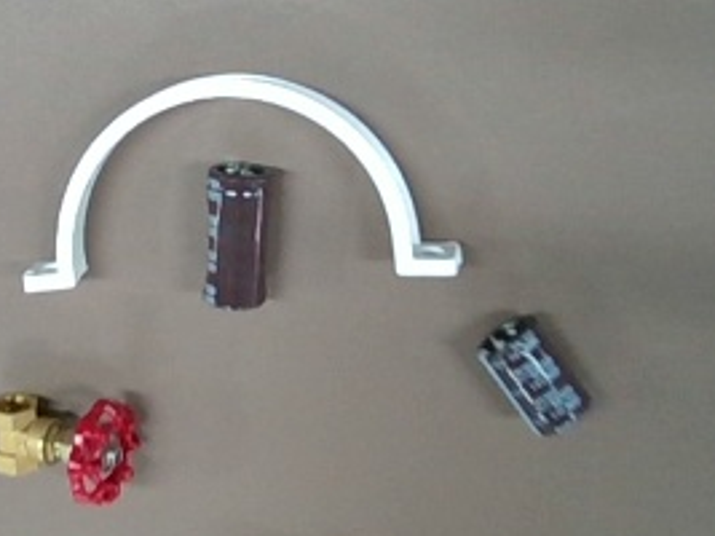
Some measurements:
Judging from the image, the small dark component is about 5.1 cm long.
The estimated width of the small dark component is 2.9 cm.
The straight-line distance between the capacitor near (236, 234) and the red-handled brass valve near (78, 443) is 12.4 cm.
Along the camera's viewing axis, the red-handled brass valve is 48.4 cm out.
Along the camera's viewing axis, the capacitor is 45.9 cm out.
